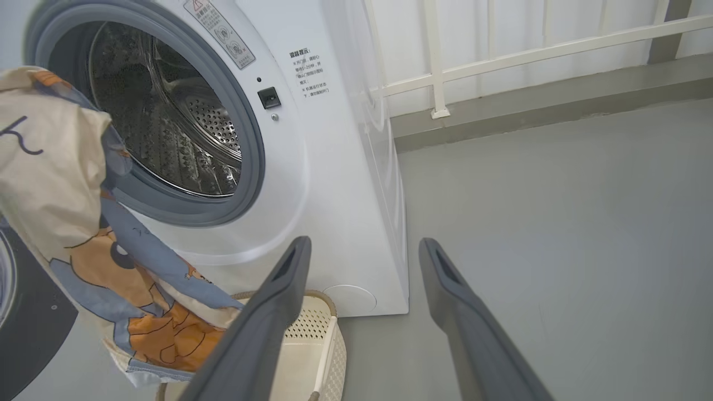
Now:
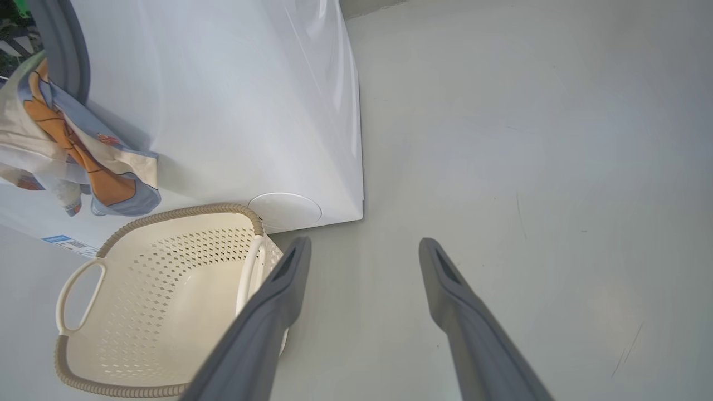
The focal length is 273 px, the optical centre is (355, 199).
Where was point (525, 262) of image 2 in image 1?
[550, 363]
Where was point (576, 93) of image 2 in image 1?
[585, 221]
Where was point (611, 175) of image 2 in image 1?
[620, 292]
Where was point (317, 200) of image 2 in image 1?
[375, 293]
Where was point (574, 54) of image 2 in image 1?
[581, 190]
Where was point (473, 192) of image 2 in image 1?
[502, 298]
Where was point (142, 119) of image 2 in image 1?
[275, 226]
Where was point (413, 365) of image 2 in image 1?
out of view
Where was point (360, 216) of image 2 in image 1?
[406, 310]
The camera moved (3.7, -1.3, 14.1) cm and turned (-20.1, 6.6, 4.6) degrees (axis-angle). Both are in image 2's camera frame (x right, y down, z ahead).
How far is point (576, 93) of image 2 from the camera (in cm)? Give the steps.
Same point in image 1: (585, 221)
Lens distortion: small
With the camera's turn undone = (585, 221) rotated by (20.1, -6.6, -4.6) degrees = (541, 109)
Disparity in x = 541 − 576 = -35 px
Pixels from centre = 541 − 355 = 186 px
Depth = (focal length × move right − pixels from centre × move ahead) / disparity = (273 × 3.7 − 186 × 14.1) / (-35) = (1010.1 − 2622.6) / (-35) = -1612.5 / (-35) = 46.1 cm
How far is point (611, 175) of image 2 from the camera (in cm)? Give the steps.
Same point in image 1: (620, 292)
Lens distortion: too large to triangulate
Depth by eye ≈ 37.6 cm
